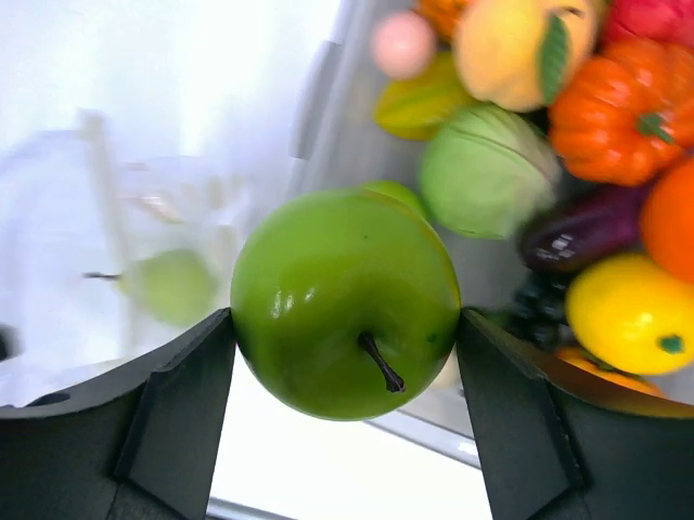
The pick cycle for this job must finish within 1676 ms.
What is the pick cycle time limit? The pick cycle time limit is 1676 ms.
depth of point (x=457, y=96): approx. 32.5 cm
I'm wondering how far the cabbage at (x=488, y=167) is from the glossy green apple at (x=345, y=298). approx. 20.5 cm
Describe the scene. A dark two-fingered gripper holds a shiny green apple with a dark stem. To the right, a light-coloured container holds assorted fruits and vegetables, including a cabbage, an eggplant and several orange and yellow items. On the left, a blurry green item sits in what looks like a clear container on a white surface.
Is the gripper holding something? Yes, the gripper is holding a round green fruit.
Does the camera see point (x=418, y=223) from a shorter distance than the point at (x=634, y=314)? yes
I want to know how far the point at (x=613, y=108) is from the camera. approx. 22.9 cm
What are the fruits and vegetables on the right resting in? A light grey bin or tray
